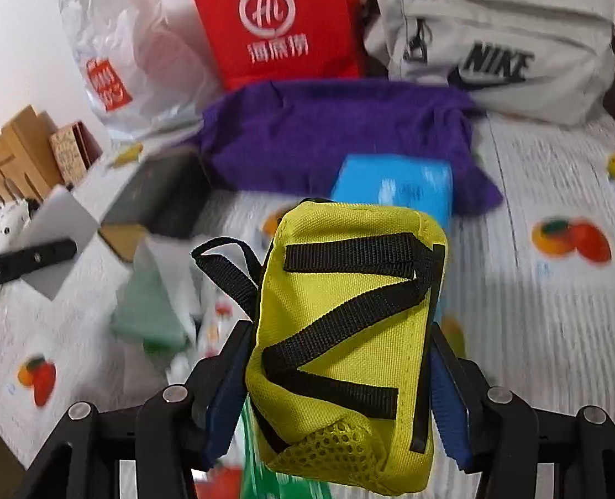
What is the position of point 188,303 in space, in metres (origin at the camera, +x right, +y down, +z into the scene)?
(-0.083, 0.037, 0.225)

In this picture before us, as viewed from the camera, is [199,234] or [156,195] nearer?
[156,195]

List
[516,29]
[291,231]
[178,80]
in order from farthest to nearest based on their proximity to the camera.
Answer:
1. [178,80]
2. [516,29]
3. [291,231]

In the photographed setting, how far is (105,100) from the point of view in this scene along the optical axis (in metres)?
0.47

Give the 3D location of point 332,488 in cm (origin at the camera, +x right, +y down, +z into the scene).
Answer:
(1.2, 14.5, 16.9)

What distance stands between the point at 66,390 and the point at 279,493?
231mm

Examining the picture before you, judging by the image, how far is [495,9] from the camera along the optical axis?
0.982 ft

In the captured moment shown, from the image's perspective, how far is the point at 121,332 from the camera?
0.755 ft

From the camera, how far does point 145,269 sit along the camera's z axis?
0.24 meters

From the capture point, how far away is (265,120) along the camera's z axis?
46.7 centimetres

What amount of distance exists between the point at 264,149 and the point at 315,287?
12.86 inches

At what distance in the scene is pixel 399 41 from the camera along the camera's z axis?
0.39m

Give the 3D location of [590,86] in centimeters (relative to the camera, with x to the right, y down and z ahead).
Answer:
(37.4, -22.0, 29.6)

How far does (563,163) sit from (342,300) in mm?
351

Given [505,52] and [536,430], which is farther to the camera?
[505,52]

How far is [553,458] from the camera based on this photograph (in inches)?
2.14

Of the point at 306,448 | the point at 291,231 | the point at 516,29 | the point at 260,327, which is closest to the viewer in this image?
the point at 306,448

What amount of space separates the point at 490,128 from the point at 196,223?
0.37 metres

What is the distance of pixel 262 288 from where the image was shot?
4.73 inches

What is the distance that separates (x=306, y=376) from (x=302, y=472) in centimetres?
3.3

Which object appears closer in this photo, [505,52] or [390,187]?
[390,187]

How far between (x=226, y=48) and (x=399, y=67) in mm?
273

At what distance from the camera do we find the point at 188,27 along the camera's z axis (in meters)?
0.54
